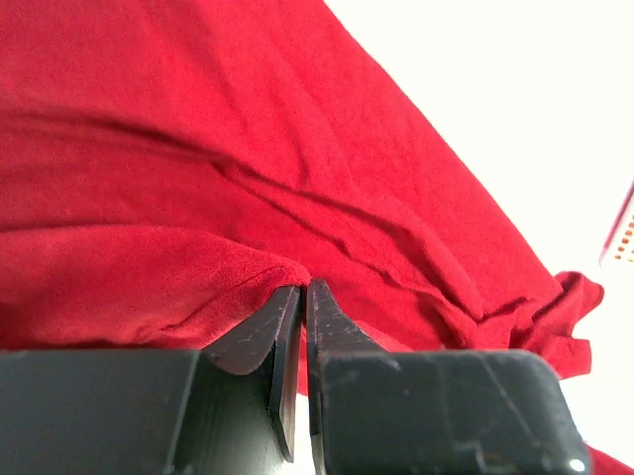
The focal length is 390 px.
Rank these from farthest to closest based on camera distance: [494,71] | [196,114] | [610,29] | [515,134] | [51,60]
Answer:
[610,29] → [515,134] → [494,71] → [196,114] → [51,60]

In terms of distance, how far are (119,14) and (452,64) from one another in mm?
205

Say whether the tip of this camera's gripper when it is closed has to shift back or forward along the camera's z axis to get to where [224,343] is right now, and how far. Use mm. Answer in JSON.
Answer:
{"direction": "back", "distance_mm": 67}

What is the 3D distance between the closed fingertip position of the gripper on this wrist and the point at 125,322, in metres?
0.077

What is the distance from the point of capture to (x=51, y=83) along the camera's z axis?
5.39 inches

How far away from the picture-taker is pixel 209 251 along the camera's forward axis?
0.529 ft

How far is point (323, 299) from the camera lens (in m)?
0.116

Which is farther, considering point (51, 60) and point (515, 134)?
point (515, 134)

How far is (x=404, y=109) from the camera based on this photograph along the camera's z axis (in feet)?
0.796

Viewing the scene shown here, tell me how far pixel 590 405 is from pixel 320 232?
1.997ft

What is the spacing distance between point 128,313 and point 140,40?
0.112m

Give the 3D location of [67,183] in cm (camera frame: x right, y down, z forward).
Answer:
(-10.1, -2.4, 15.3)

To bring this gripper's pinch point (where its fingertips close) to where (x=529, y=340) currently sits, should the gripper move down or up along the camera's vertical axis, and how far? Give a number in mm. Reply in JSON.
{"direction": "down", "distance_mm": 77}

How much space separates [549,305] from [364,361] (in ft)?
1.445

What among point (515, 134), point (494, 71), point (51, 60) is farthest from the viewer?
point (515, 134)

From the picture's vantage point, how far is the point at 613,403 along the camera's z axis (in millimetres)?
637

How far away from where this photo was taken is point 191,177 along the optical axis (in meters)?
0.180

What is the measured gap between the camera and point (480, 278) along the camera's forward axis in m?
0.332

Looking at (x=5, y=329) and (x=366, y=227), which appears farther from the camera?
(x=366, y=227)

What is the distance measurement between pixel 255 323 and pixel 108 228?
0.097m

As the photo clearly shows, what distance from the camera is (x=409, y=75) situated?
24.7 cm

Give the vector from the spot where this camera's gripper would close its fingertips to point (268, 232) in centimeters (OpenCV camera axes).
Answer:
(-2.3, -2.2, 7.2)

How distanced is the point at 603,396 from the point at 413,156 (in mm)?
604

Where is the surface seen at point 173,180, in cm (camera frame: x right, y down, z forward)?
(-6.6, -2.8, 17.5)

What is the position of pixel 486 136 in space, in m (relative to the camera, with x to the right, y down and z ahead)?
(0.131, -0.084, 0.303)

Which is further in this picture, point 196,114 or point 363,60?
point 363,60

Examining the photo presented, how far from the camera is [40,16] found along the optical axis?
144 millimetres
